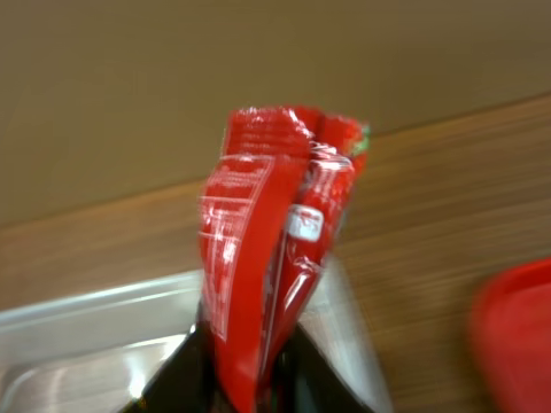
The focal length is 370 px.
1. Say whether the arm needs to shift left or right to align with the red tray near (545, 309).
Relative to my fingers, the red tray near (545, 309) is on my right.
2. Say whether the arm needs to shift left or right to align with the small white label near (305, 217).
Relative to my fingers, the small white label near (305, 217) is on my right.
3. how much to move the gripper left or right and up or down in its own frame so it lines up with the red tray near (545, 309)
The alignment correction needed for the red tray near (545, 309) in the gripper's own frame is 19.8 cm to the right and 9.9 cm down.
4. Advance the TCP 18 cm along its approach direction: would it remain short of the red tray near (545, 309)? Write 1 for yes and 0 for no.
0
